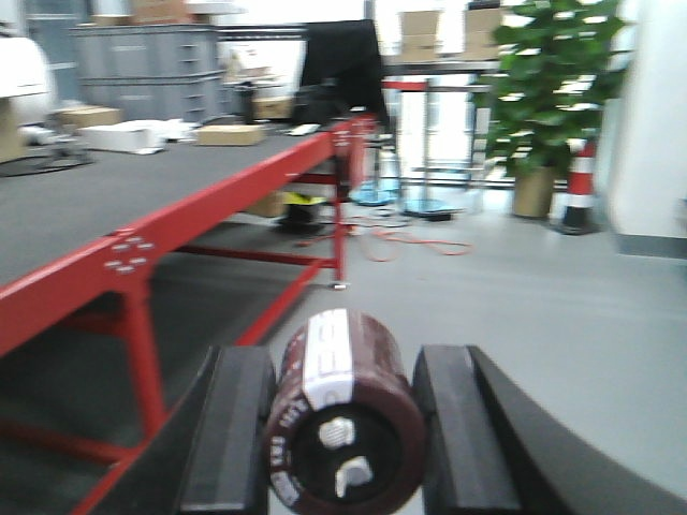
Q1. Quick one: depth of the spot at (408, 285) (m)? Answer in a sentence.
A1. The spot at (408, 285) lies at roughly 2.594 m from the camera.

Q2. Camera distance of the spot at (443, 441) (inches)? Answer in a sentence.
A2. The distance between the lens and the spot at (443, 441) is 3.5 in.

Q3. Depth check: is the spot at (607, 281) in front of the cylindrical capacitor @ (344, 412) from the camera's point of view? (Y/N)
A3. N.

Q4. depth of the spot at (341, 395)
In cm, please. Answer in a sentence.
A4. In camera coordinates, the spot at (341, 395) has a depth of 9.5 cm.

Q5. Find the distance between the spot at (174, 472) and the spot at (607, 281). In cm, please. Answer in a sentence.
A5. The 3D distance between the spot at (174, 472) and the spot at (607, 281) comes to 281.4 cm.

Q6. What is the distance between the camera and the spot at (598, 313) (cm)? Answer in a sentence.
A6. Measured from the camera, the spot at (598, 313) is 230.1 cm away.

